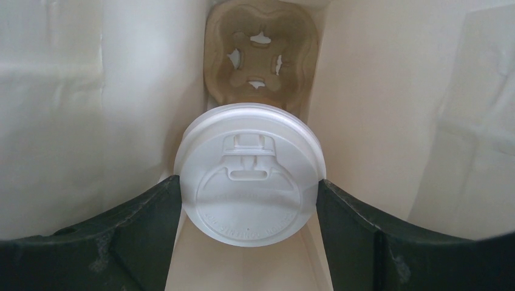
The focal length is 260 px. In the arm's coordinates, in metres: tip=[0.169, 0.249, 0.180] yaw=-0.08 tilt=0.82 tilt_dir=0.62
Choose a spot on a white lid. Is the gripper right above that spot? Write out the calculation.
White lid: at (249, 168)
Spot straight below the gripper: (249, 180)
Offset right in the picture ≈ -0.006 m
Offset up in the picture ≈ 0.013 m
Picture right, in the arm's axes = (cos(yaw), sin(yaw)) = (cos(-0.08), sin(-0.08)) = (0.997, -0.080)
Picture up, in the arm's axes = (-sin(yaw), cos(yaw)) = (0.080, 0.997)
Move = offset right × picture right + offset up × picture up = -0.006 × (0.997, -0.080) + 0.013 × (0.080, 0.997) = (-0.005, 0.013) m
Goal = tip + move = (0.169, 0.249) + (-0.005, 0.013) = (0.164, 0.262) m
Length of the move = √((-0.005)² + 0.013²) = 0.014 m
Lined up (within 0.02 m)? 0.014 < 0.02, so yes
